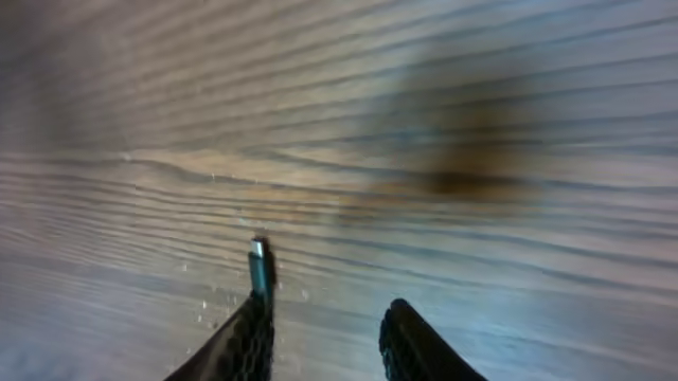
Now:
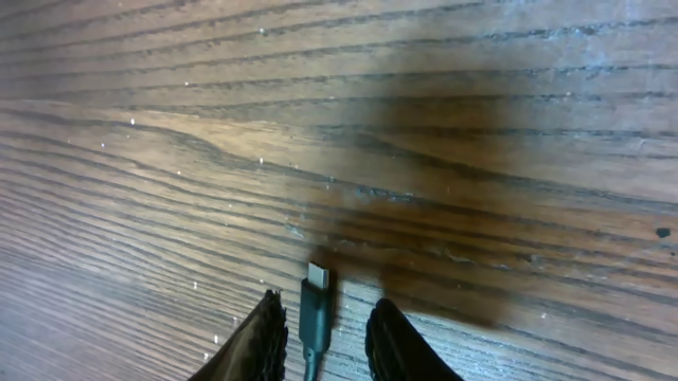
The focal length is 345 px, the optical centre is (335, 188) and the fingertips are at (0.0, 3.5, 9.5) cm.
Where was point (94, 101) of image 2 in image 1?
[102, 147]
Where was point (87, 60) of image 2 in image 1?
[96, 120]
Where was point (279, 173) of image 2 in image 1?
[224, 182]
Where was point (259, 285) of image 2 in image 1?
[224, 261]
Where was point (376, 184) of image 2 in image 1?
[283, 182]
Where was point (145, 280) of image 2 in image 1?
[150, 269]
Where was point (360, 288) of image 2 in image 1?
[286, 253]
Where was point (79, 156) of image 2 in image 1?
[96, 186]
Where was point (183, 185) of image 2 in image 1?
[167, 198]
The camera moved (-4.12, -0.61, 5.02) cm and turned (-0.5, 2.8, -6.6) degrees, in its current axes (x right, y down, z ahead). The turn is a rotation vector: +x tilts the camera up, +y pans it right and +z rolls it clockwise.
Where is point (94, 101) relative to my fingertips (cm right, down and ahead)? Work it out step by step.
In image 1: (102, 147)
Lens distortion: small
Corrected for the turn = (102, 147) rotated by (0.5, -2.8, 6.6) degrees = (83, 114)
Disparity in y = 114 - 101 = 13 px
Pixels from centre = 114 - 188 = -74 px
Depth = (focal length × move down - pixels from centre × move ahead) / disparity = (345 × (-0.61) - (-74) × 5.02) / 13 = (-210.45 - (-371.48)) / 13 = 161.03 / 13 = 12.4 cm
Right of the camera ≈ -8.8 cm
Down from the camera ≈ -3.2 cm
From the fingertips = (right, down, depth) - fingertips = (-8.8, -3.2, 12.4) - (0.0, 3.5, 9.5) = (-8.8, -6.7, 2.9) cm
If I closed now, would that point be between the fingertips? no
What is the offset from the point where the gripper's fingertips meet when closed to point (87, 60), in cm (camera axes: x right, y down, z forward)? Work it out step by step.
In image 1: (96, 120)
Lens distortion: small
Corrected for the turn = (96, 120) rotated by (0.5, -2.8, 6.6) degrees = (80, 85)
Disparity in y = 85 - 60 = 25 px
Pixels from centre = 85 - 188 = -103 px
Depth = (focal length × move down - pixels from centre × move ahead) / disparity = (345 × (-0.61) - (-103) × 5.02) / 25 = (-210.45 - (-517.06)) / 25 = 306.61 / 25 = 12.3 cm
Right of the camera ≈ -9.0 cm
Down from the camera ≈ -4.6 cm
From the fingertips = (right, down, depth) - fingertips = (-9.0, -4.6, 12.3) - (0.0, 3.5, 9.5) = (-9.0, -8.1, 2.8) cm
If I closed now, would that point be between the fingertips? no
